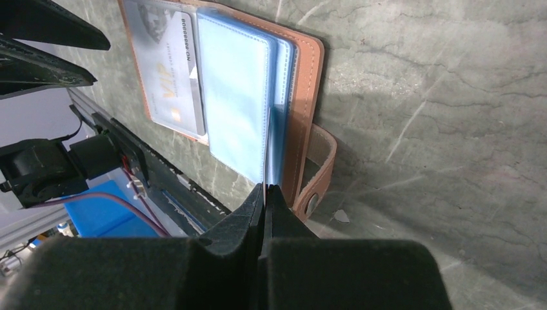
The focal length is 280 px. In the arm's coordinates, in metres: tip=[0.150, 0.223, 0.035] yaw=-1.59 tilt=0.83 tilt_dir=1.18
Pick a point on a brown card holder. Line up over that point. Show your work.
Brown card holder: at (310, 142)
Where the gripper would land: (291, 173)
Gap right in the picture ≈ 0.008 m
Gap up in the picture ≈ 0.022 m
Picture right, in the arm's axes = (cos(yaw), sin(yaw)) = (cos(-1.59), sin(-1.59)) = (-0.019, -1.000)
Picture up, in the arm's axes = (-sin(yaw), cos(yaw)) = (1.000, -0.019)
Move = gap right * picture right + gap up * picture up = 0.008 * (-0.019, -1.000) + 0.022 * (1.000, -0.019) = (0.022, -0.008) m
New position = tip + move = (0.150, 0.223) + (0.022, -0.008) = (0.172, 0.215) m
Length of the move = sqrt(0.022^2 + (-0.008)^2) = 0.023 m
Lined up to begin with (within 0.02 m)? 0.023 >= 0.02, so no
